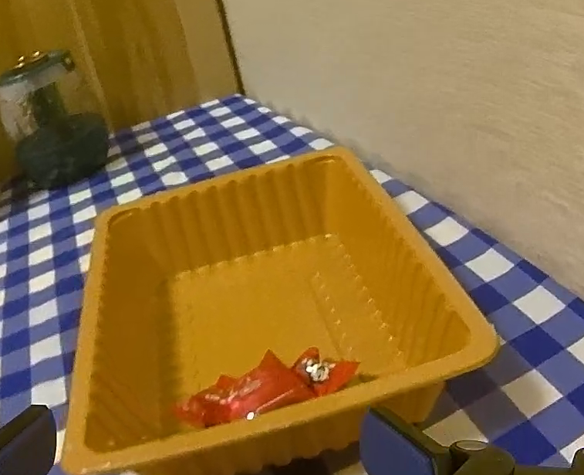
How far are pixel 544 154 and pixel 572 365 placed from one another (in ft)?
0.44

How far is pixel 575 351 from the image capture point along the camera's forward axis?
1.051 ft

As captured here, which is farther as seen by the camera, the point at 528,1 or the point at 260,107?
the point at 260,107

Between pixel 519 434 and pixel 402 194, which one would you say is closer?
pixel 519 434

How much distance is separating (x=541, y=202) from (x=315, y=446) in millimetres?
225

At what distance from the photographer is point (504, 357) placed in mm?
330

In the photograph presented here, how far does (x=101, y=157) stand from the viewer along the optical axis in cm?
70.3

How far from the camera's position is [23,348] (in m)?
0.42

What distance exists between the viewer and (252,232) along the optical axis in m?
0.47

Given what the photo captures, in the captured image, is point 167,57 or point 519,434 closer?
point 519,434

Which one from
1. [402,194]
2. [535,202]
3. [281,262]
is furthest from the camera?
[402,194]

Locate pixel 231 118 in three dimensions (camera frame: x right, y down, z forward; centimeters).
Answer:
(-7.9, -16.1, 77.0)

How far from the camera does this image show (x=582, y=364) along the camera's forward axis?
31.0 centimetres

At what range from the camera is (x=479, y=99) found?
0.39 metres

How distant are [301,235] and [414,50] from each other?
0.18m

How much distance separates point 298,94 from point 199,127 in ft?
0.51

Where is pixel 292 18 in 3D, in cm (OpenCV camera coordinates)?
(0.5, -24.6, 61.7)

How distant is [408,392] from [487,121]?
0.22m

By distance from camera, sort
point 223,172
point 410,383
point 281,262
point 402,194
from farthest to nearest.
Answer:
point 223,172 → point 402,194 → point 281,262 → point 410,383

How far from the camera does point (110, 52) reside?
2.482 ft

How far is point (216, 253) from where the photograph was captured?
0.47 meters

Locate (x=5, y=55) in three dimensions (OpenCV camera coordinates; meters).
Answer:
(-0.379, -0.254, 0.688)

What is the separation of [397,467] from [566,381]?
244mm
